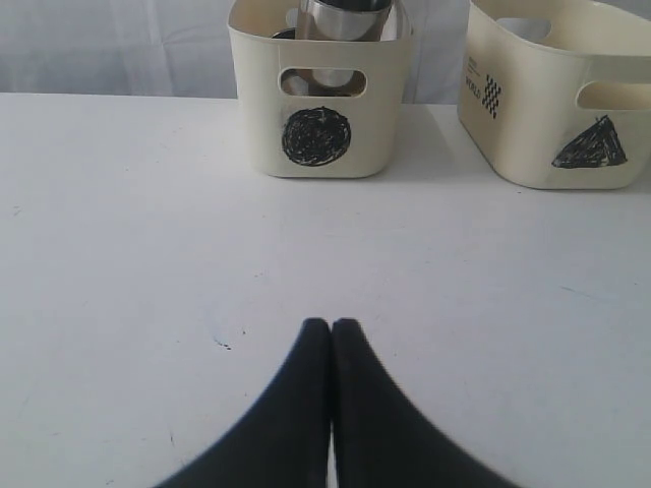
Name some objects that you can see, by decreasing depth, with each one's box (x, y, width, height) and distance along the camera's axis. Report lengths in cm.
- beige storage bin: [229, 0, 183, 178]; 47.8 cm
- beige storage bin: [459, 0, 192, 189]; 44.8 cm

